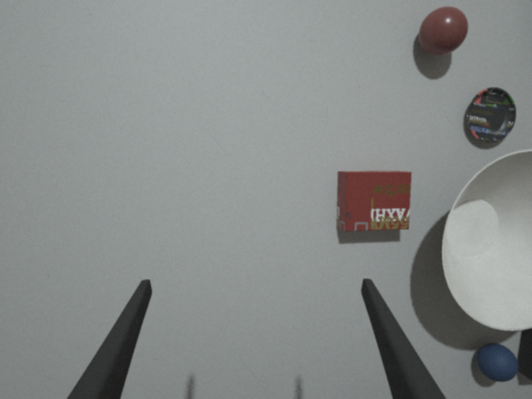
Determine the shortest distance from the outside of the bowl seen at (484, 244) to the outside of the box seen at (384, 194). around 0.031 m
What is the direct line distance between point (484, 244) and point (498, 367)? around 0.130 m
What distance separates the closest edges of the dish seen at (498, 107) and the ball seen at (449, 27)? around 0.055 m
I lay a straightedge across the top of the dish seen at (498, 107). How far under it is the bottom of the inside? around 0.007 m
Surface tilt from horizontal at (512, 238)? around 53°
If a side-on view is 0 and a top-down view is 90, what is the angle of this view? around 78°
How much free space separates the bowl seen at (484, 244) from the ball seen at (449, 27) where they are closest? around 0.110 m
